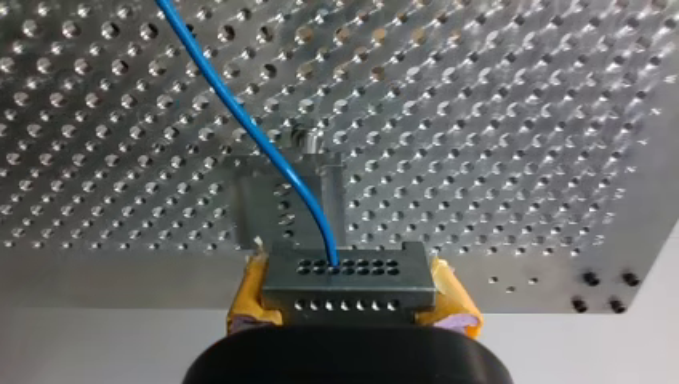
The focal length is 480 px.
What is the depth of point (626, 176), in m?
0.312
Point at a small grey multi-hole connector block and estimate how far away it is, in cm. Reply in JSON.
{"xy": [370, 292], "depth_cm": 11.3}
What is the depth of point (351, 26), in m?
0.254
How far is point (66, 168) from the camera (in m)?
0.310
